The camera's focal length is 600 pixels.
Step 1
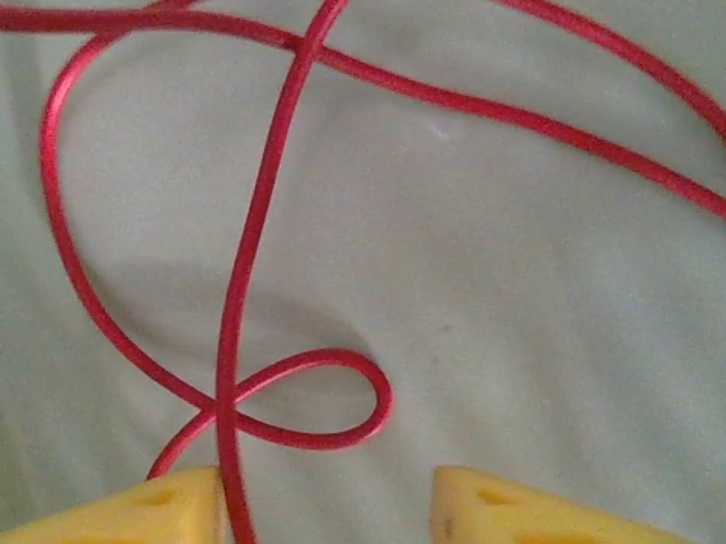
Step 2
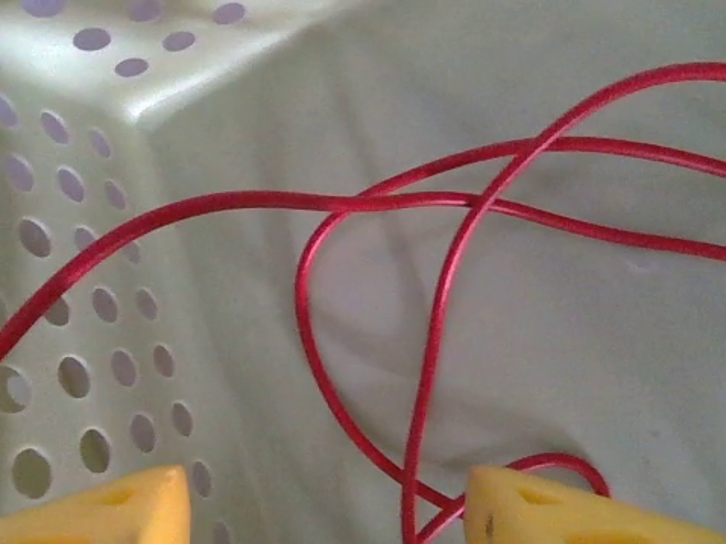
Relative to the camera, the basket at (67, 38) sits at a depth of 13.1 cm.
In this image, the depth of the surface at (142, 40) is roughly 14.1 cm.
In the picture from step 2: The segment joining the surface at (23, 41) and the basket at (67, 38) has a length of 1.0 cm.
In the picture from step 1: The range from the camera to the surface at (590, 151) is 11.4 cm.
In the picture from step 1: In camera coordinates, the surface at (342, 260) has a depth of 11.9 cm.
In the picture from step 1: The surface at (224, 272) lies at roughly 12.1 cm from the camera.
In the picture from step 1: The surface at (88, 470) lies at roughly 12.7 cm from the camera.
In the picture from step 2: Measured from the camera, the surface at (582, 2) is 14.7 cm away.
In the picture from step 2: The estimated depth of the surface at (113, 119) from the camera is 16.0 cm.
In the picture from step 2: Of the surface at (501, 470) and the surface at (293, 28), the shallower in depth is the surface at (501, 470).
